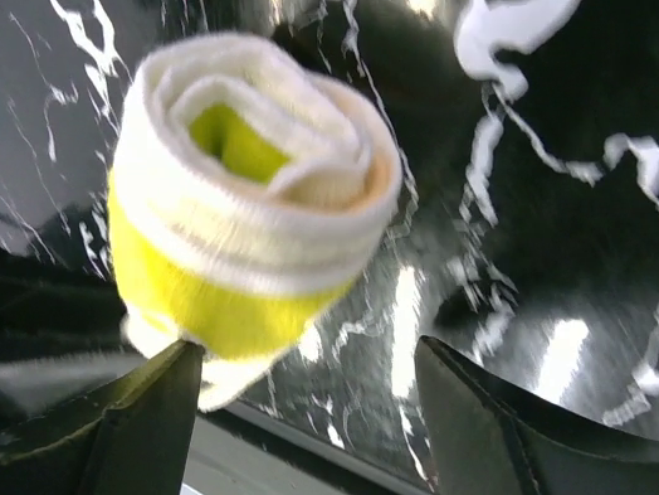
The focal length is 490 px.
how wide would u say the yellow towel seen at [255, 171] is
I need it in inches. 2.6 inches
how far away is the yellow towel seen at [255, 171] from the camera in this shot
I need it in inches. 4.3 inches
